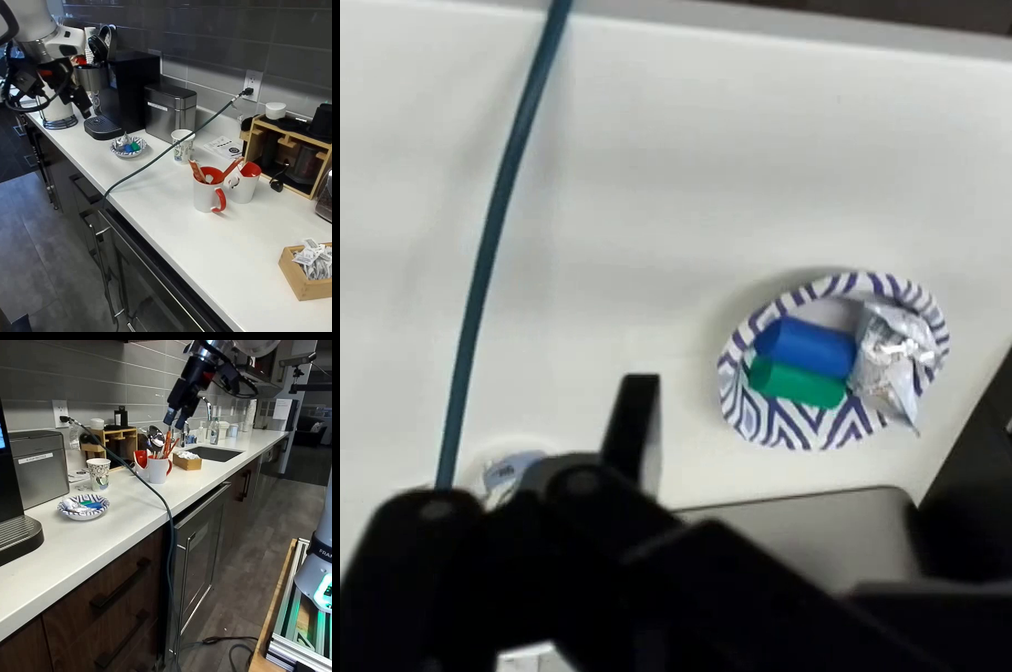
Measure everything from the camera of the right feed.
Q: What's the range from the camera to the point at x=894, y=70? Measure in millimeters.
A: 409 mm.
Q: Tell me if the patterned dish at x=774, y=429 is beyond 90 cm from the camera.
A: No.
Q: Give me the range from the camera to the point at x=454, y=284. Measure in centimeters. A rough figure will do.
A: 46 cm.
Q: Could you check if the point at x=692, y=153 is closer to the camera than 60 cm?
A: Yes.
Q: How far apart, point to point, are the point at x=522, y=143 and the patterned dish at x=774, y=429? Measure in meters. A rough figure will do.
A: 0.26 m.
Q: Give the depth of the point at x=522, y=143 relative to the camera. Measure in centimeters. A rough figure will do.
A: 37 cm.
